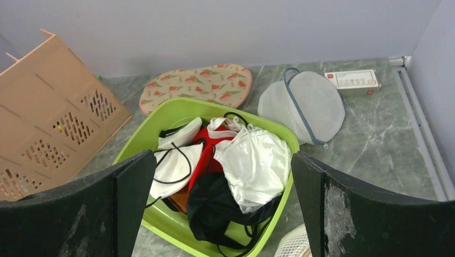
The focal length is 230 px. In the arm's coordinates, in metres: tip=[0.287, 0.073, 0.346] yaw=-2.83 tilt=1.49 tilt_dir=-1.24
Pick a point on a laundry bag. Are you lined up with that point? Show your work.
Laundry bag: at (300, 103)
Going straight down, the gripper lands at: (262, 235)
Gap right in the picture: about 0.097 m
Gap up in the picture: about 0.251 m
Picture right, in the arm's axes = (cos(yaw), sin(yaw)) = (cos(-2.83), sin(-2.83)) = (-0.952, -0.307)
Picture up, in the arm's axes = (-sin(yaw), cos(yaw)) = (0.307, -0.952)
Move = gap right * picture right + gap up * picture up = 0.097 * (-0.952, -0.307) + 0.251 * (0.307, -0.952) = (-0.015, -0.269) m
New position = tip + move = (0.287, 0.073) + (-0.015, -0.269) = (0.272, -0.196) m
Distance to move = sqrt((-0.015)^2 + (-0.269)^2) = 0.269 m
Lined up (within 0.02 m)? 0.269 >= 0.02, so no
